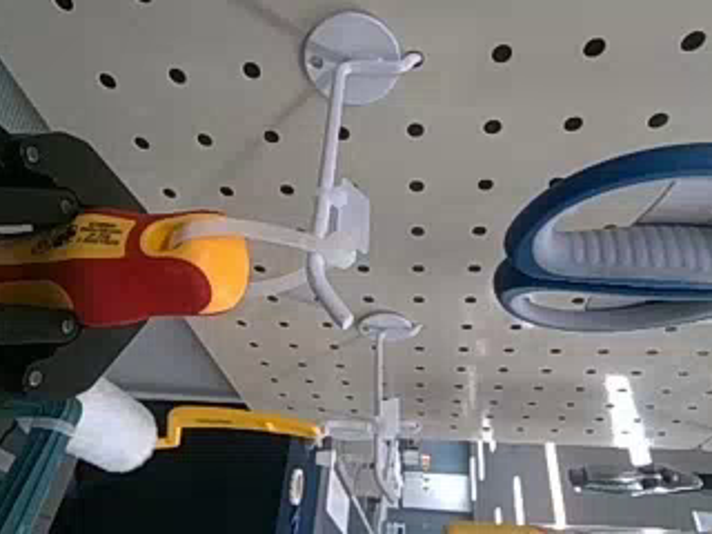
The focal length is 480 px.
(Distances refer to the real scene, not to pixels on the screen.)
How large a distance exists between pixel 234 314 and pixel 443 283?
5.26 inches

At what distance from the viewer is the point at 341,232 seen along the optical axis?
125 mm

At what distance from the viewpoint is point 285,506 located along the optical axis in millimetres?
1485

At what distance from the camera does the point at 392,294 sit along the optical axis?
27.5cm

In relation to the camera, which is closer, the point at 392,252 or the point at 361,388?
the point at 392,252

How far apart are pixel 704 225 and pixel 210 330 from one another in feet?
0.942

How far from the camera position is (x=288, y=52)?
16.5 cm

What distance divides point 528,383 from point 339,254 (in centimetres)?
27.7

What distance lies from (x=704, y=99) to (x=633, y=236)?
9.9cm

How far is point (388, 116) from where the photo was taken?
7.20 inches

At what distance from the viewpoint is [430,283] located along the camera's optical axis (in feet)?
0.864

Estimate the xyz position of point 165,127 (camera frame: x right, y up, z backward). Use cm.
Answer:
(-7.8, 5.7, -19.5)

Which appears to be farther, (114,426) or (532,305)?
(114,426)

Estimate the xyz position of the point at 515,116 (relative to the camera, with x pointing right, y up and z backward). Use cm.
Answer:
(5.8, 5.5, -17.8)

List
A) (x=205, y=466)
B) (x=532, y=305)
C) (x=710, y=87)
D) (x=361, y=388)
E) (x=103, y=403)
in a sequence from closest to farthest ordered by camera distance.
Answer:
1. (x=532, y=305)
2. (x=710, y=87)
3. (x=103, y=403)
4. (x=361, y=388)
5. (x=205, y=466)

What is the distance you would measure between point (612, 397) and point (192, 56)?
353mm

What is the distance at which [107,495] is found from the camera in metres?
1.380

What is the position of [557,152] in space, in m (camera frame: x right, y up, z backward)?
(0.078, 0.045, -0.189)

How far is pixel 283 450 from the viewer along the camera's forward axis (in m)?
1.557

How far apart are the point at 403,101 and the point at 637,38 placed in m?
0.076

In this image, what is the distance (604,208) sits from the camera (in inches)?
8.23

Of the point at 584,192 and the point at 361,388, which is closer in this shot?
the point at 584,192

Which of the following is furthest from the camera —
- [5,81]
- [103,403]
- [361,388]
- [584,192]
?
[361,388]
